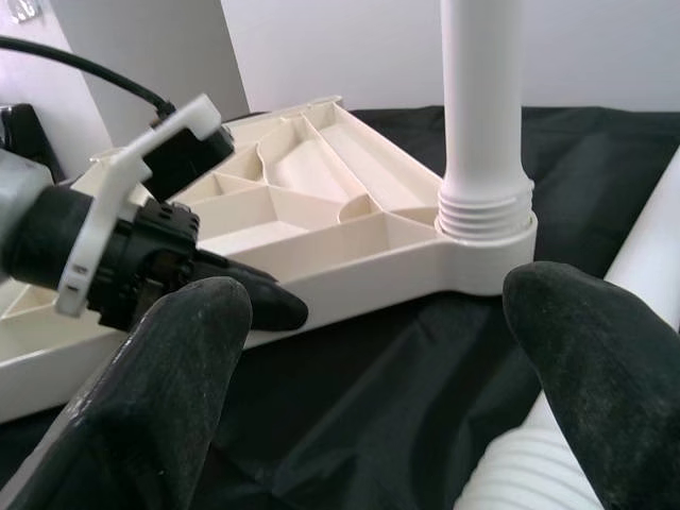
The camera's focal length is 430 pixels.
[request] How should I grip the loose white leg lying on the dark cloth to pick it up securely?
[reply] Grip it firmly around its shaft.
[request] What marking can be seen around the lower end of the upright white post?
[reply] It has raised rings running around it, like a screw thread.
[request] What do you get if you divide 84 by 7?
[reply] Dividing 84 by 7 gives 12.
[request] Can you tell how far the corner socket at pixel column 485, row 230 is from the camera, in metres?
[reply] Roughly 0.229 meters from the viewpoint.
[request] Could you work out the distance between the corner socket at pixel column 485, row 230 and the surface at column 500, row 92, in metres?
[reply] I'd say 0.069 meters.
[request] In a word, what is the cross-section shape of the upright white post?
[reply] Round
